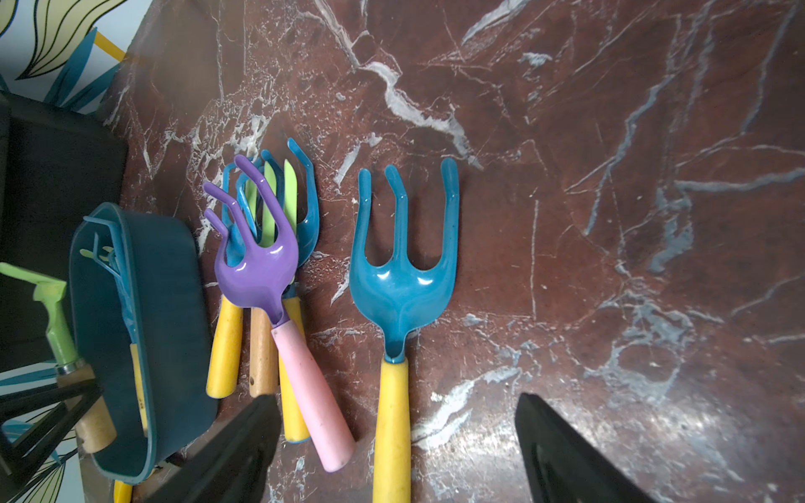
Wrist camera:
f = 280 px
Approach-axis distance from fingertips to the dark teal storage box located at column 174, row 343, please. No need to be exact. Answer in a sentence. Measured along the approach axis, the fingertips are short of the dark teal storage box located at column 174, row 343 by 0.14 m.
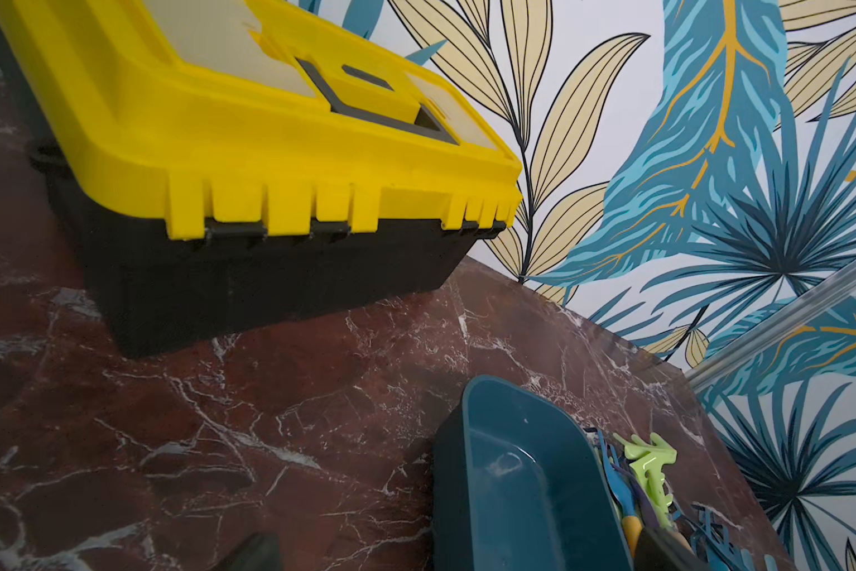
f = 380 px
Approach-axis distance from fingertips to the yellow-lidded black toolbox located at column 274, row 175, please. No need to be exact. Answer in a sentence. Measured along the approach axis, the fingertips are short of the yellow-lidded black toolbox located at column 274, row 175 by 0.14 m.
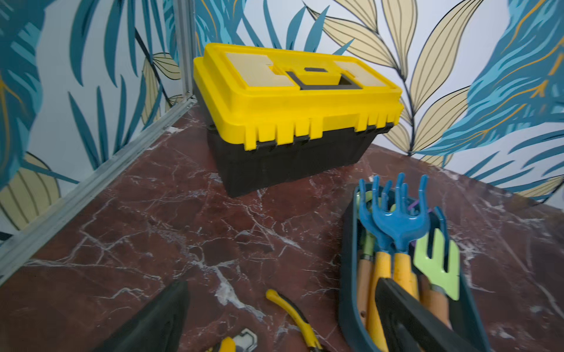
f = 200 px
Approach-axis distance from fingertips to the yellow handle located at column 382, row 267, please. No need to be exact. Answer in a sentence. Measured along the approach axis, the fingertips are short of the yellow handle located at column 382, row 267 by 0.12 m.
